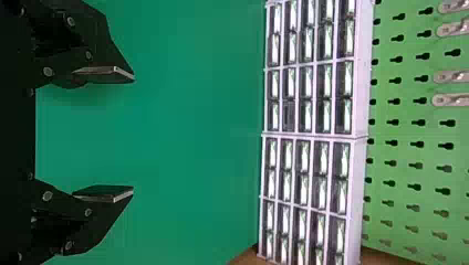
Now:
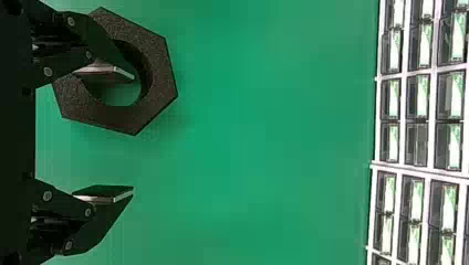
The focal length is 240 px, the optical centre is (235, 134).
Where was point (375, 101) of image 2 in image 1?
[264, 86]
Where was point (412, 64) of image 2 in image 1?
[285, 60]
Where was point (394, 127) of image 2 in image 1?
[275, 105]
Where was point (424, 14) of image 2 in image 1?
[291, 26]
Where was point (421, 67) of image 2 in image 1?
[291, 63]
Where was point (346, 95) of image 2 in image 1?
[243, 80]
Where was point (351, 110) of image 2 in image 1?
[246, 92]
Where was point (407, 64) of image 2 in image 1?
[283, 60]
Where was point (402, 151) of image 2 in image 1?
[280, 122]
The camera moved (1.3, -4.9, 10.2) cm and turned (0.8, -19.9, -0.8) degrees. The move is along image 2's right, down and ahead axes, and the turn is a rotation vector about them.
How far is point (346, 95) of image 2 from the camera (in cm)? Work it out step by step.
In image 1: (243, 80)
Lens distortion: small
Corrected for the turn = (243, 80) rotated by (-0.8, 19.9, 0.8) degrees = (332, 80)
Shift in y = 80 - 95 = -15 px
Pixels from centre = 80 - 134 = -54 px
Depth = (focal length * move down - pixels from centre * move ahead) / shift = (240 * (-4.9) - (-54) * 10.2) / (-15) = (-1176 - (-550.8)) / (-15) = -625.2 / (-15) = 41.7 cm
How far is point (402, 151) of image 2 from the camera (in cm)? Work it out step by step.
In image 1: (280, 122)
Lens distortion: small
Corrected for the turn = (280, 122) rotated by (-0.8, 19.9, 0.8) degrees = (377, 125)
Shift in y = 125 - 151 = -26 px
Pixels from centre = 125 - 134 = -9 px
Depth = (focal length * move down - pixels from centre * move ahead) / shift = (240 * (-4.9) - (-9) * 10.2) / (-26) = (-1176 - (-91.8)) / (-26) = -1084.2 / (-26) = 41.7 cm
